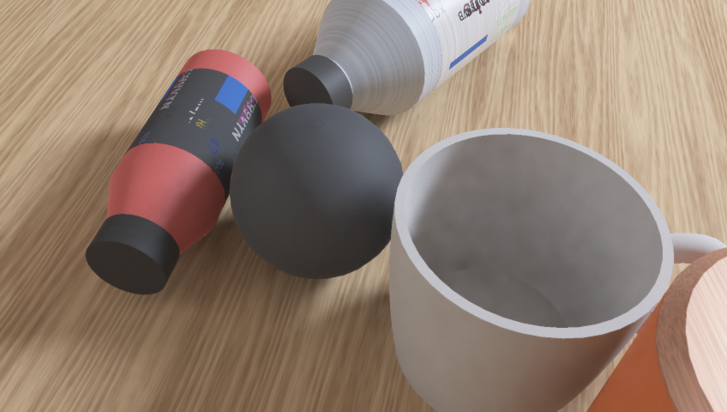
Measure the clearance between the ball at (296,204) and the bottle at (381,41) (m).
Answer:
0.016
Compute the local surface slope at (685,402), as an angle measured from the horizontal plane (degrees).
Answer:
45
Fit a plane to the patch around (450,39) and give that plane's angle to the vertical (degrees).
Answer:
24
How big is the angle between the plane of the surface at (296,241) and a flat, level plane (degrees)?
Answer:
77
